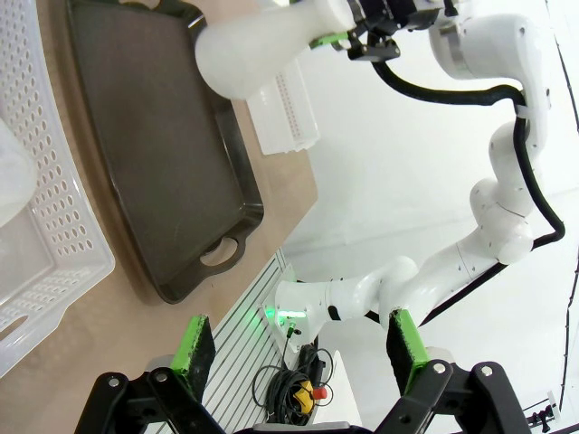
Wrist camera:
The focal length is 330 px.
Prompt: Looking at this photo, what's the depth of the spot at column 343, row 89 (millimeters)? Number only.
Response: 1164

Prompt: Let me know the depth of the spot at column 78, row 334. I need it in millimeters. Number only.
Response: 240

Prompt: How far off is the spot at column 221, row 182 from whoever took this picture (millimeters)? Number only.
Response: 500

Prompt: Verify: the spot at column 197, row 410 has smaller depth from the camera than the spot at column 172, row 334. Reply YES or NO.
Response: YES

